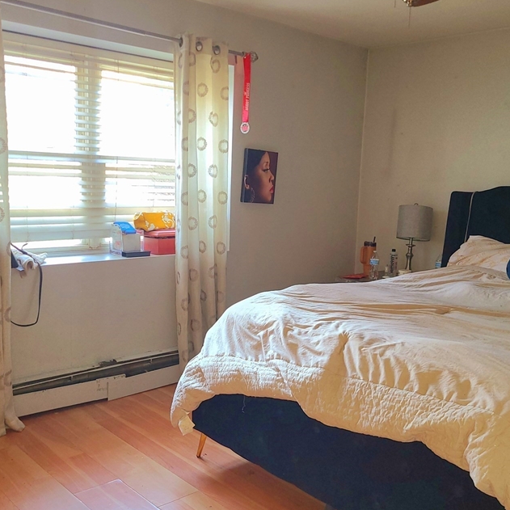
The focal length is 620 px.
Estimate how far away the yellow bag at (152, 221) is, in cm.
399.0
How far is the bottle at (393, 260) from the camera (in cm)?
459.8
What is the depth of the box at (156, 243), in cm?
402.2
